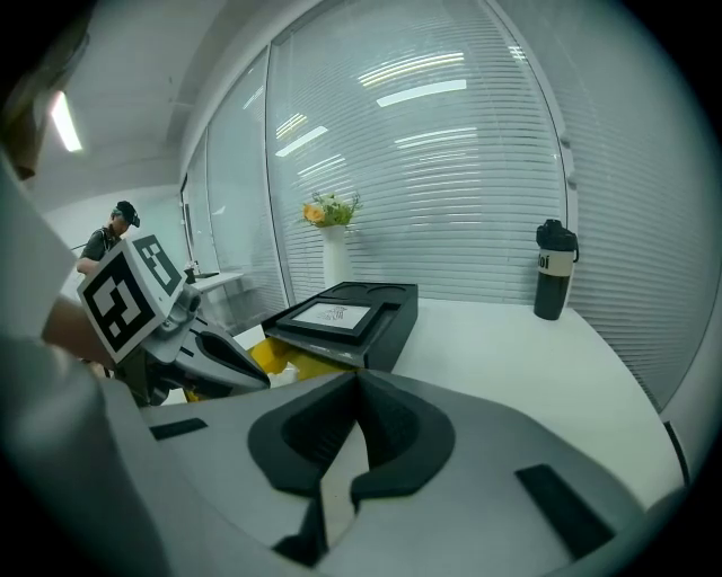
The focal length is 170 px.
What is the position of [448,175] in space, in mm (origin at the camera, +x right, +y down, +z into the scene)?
(230, -293, 377)

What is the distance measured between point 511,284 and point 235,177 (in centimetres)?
147.7

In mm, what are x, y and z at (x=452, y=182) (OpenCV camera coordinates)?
(241, -274, 378)

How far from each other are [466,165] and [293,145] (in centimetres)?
66.6

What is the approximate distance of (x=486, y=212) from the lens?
1.181 ft

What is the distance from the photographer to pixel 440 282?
1.563 ft

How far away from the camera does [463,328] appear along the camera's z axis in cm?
31.6

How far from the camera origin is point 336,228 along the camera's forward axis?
45.8 cm

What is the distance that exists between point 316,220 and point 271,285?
0.673 metres

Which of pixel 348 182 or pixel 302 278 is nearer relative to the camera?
pixel 348 182

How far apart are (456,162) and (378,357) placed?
49.6 cm

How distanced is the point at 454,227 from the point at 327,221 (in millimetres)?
341

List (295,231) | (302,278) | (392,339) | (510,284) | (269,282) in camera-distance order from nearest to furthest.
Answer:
(392,339)
(510,284)
(295,231)
(302,278)
(269,282)

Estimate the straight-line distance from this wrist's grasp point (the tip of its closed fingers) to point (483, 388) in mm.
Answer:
199

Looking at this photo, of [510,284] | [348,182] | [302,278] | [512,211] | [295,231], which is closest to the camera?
[512,211]

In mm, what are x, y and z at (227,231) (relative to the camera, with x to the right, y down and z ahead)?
(-1006, -405, 1055)

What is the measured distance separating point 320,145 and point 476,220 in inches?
23.17

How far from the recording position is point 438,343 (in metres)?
0.288

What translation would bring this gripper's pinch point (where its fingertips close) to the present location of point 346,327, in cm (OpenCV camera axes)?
(-1.3, 0.5, 12.6)

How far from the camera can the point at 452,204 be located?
39.7 cm

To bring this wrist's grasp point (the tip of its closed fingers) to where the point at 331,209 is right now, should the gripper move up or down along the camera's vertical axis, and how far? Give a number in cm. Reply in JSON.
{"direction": "up", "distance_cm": 26.4}

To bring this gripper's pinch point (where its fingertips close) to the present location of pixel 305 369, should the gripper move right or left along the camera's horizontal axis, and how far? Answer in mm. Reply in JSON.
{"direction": "left", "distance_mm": 82}

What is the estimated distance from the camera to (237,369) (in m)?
0.137

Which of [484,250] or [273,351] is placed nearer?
[273,351]

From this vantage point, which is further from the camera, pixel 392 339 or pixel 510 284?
pixel 510 284

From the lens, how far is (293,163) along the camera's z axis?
1.982 ft

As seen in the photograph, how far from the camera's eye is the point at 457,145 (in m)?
0.337
